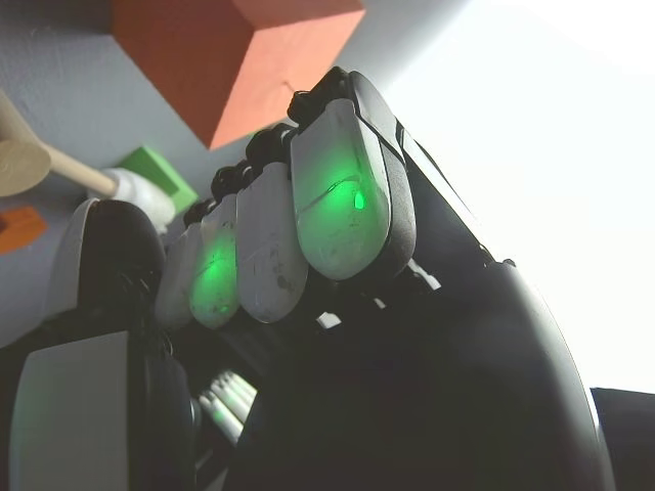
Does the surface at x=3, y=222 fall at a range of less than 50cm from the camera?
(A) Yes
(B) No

(A) Yes

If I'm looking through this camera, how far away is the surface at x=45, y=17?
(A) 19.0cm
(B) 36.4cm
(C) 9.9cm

(A) 19.0cm

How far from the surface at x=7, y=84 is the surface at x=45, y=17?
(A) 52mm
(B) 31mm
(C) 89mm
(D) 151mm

(A) 52mm

